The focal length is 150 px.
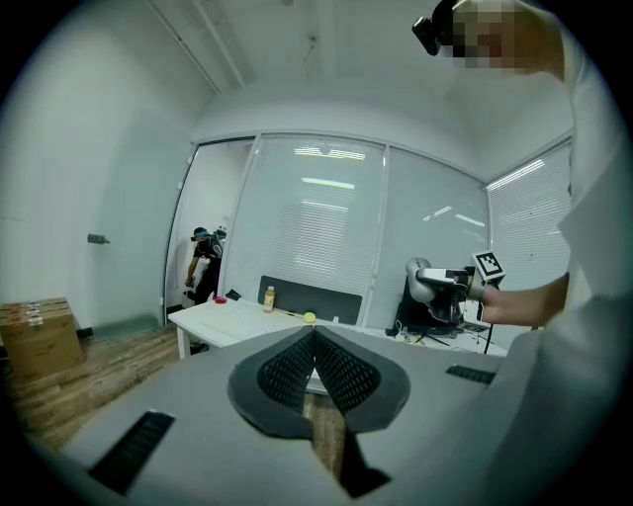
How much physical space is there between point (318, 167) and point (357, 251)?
0.75 m

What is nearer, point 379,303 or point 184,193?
point 379,303

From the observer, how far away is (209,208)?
78.01 inches

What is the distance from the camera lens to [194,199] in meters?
1.67

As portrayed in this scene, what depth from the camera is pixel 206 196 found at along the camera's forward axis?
1871 mm

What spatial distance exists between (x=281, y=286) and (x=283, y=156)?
110.7 cm

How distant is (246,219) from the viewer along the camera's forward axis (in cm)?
116.9

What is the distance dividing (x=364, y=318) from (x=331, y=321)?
0.798 feet

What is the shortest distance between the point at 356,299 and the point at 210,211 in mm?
2394

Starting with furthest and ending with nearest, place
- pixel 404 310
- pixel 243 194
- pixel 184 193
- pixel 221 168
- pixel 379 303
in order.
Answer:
1. pixel 221 168
2. pixel 184 193
3. pixel 243 194
4. pixel 379 303
5. pixel 404 310

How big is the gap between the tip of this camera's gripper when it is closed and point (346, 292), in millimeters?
1000

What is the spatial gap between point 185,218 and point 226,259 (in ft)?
3.95

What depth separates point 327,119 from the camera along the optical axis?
114.9 cm

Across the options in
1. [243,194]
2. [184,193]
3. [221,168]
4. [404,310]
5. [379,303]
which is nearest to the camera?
[404,310]

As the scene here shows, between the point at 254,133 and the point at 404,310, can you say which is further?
the point at 254,133

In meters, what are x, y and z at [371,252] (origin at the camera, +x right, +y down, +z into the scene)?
(0.405, 0.003, 1.060)

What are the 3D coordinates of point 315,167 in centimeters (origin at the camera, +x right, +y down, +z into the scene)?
(-1.0, -70.3, 114.3)

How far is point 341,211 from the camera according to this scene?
1.10 meters

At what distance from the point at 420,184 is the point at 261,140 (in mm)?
1516

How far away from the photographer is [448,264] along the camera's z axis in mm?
988

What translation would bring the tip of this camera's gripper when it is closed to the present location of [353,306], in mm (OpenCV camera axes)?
(262, 344, 917)

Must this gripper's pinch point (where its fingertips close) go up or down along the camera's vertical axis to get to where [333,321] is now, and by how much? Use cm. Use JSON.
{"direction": "down", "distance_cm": 45.5}

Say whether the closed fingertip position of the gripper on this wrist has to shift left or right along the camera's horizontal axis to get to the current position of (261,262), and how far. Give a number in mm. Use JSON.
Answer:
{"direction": "left", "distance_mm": 437}

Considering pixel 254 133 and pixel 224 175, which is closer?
pixel 254 133

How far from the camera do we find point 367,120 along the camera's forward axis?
112.2cm

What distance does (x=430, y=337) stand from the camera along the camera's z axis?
2.824ft

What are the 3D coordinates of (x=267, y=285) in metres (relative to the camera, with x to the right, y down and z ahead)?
(-0.372, 0.254, 1.097)
